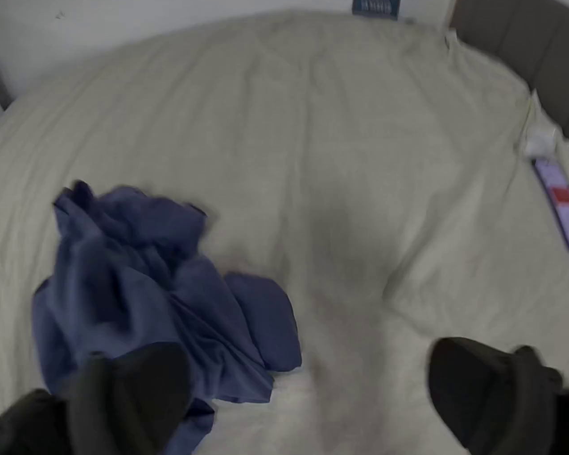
Operator: How far does the point at <121, 127> lie from the point of view of this shot, in mm?
Robot: 350 mm.
Operator: Estimate the distance between the camera and the point at <496, 182>. (Unit: mm)
Robot: 255 mm.
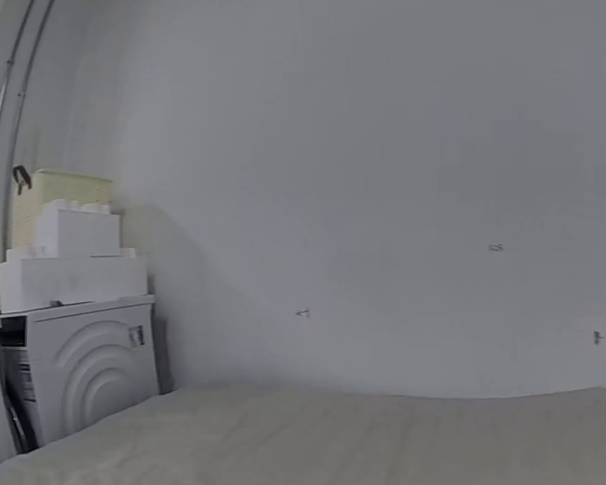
Operator: How far does the point at <64, 476> lie from the point of view of this shot, in mm?
Robot: 617 mm.
Operator: Estimate the distance between the camera and the point at <123, 177>. (Unit: mm)
Robot: 1741 mm.
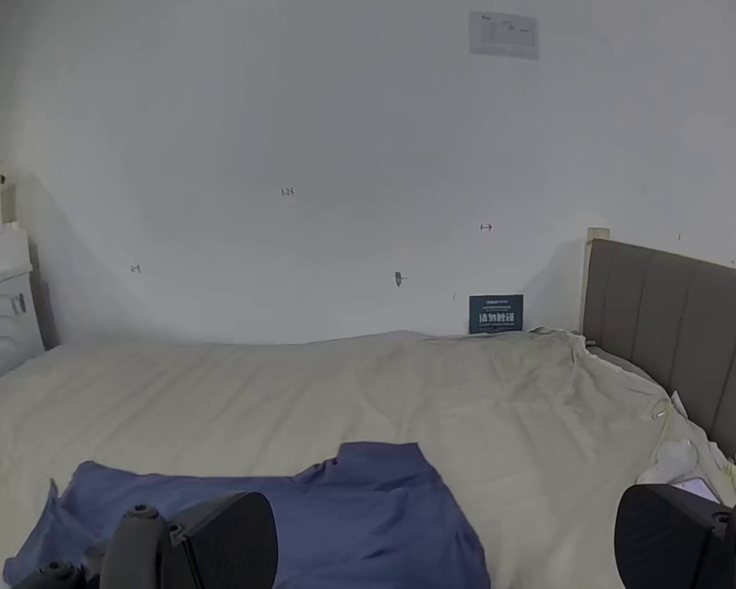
Operator: How far does the point at <394, 71> lie from the point of view of this shot, in mm?
Robot: 1002 mm.
Operator: Estimate the distance between the camera and the point at <591, 585>. (Unit: mm)
Robot: 257 mm.
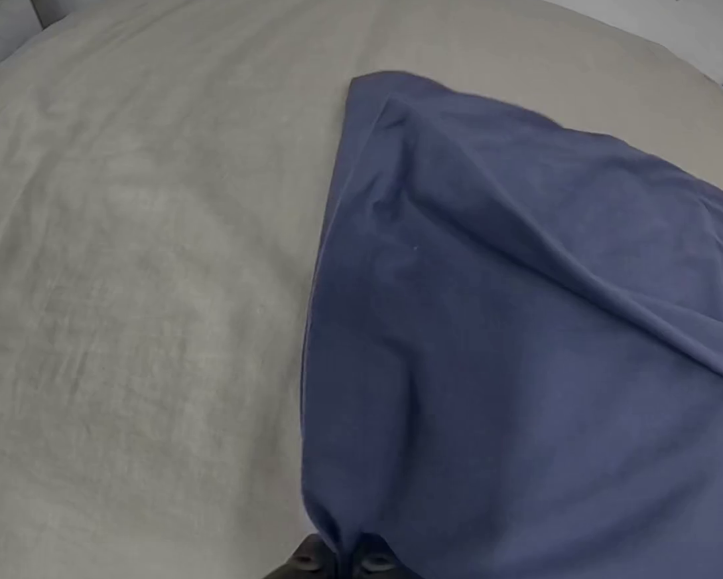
Operator: How far does the point at <493, 233> lie from the point of view of this shot, in mm?
Robot: 163 mm.
Operator: Estimate the distance between the camera and the point at <608, 441>. (Unit: mm)
Robot: 123 mm.
